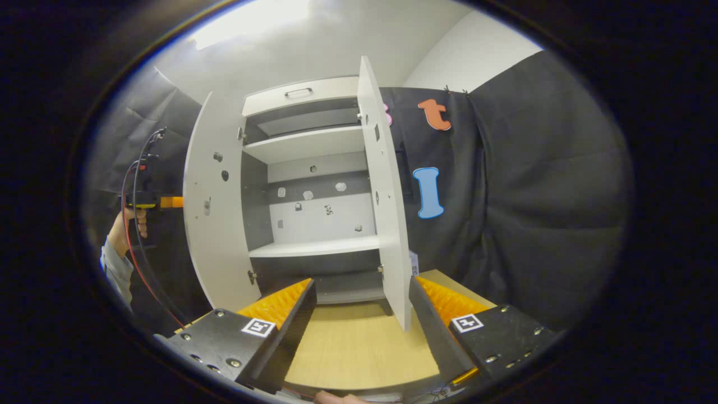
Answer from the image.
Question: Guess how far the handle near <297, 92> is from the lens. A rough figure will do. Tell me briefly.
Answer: Close to 56 cm.

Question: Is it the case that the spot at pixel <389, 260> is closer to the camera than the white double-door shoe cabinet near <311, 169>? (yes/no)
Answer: yes

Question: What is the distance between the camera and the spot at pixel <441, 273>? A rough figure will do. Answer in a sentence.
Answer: The camera is 94 cm from the spot at pixel <441, 273>.

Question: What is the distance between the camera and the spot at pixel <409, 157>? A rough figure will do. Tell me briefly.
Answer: Roughly 92 cm from the viewpoint.

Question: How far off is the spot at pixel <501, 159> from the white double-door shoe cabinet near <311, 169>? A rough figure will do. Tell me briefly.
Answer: About 104 cm, straight-line.

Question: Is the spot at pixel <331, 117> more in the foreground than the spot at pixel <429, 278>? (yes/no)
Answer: yes

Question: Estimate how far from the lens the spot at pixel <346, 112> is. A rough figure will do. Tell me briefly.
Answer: 70 cm or so.

